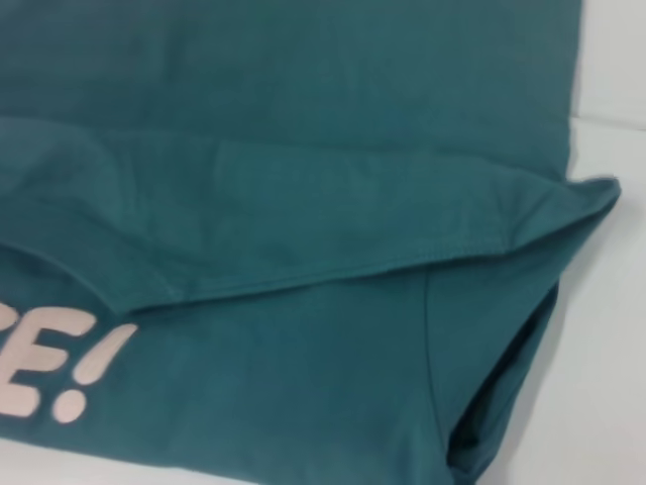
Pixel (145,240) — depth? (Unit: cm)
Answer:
30.1 cm
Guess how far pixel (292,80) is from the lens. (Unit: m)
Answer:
0.355 m
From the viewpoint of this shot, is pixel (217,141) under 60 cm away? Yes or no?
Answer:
yes
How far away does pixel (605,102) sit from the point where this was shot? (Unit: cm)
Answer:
33.6 cm
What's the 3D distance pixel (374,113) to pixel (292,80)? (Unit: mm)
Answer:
55 mm
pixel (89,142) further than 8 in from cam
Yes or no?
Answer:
yes
